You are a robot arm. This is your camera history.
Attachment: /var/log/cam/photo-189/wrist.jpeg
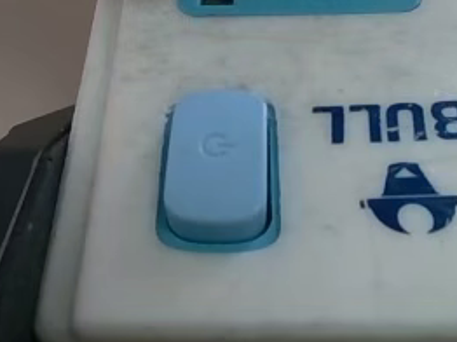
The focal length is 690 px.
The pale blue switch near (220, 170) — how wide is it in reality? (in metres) 0.011 m
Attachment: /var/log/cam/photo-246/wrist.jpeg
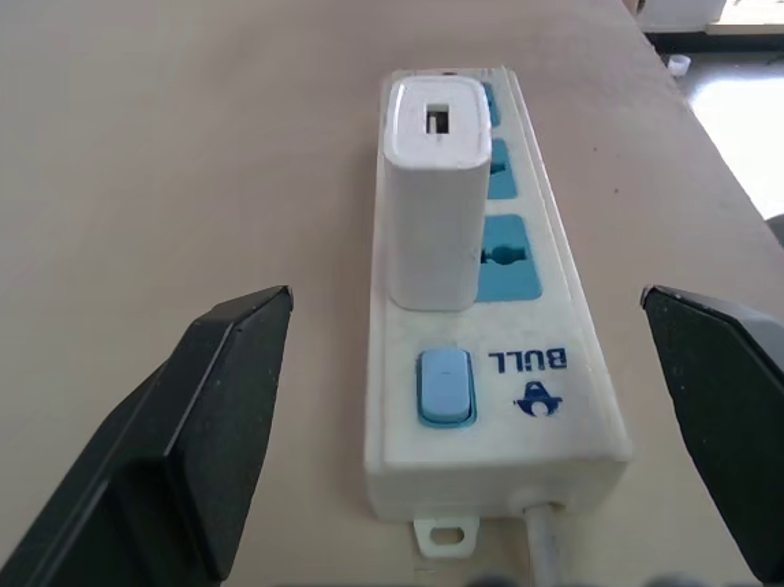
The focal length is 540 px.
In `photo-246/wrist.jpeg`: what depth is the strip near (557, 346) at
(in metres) 0.127 m
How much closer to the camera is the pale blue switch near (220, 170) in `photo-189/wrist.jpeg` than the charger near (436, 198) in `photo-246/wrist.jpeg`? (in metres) 0.039 m
